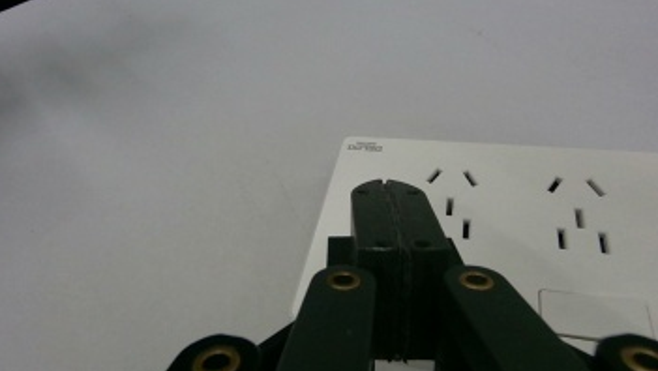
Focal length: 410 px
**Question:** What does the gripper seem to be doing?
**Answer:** It seems to be positioned over a panel of power sockets with its jaws closed, perhaps to interact with it.

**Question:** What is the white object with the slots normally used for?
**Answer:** It is used to plug in electrical devices so they get power.

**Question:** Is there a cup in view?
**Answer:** No, there isn't.

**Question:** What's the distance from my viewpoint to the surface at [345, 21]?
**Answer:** I'd estimate 0.287 m.

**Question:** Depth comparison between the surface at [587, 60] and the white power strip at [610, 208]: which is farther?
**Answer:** The surface at [587, 60] is further.

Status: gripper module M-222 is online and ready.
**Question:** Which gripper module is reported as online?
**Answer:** M-222

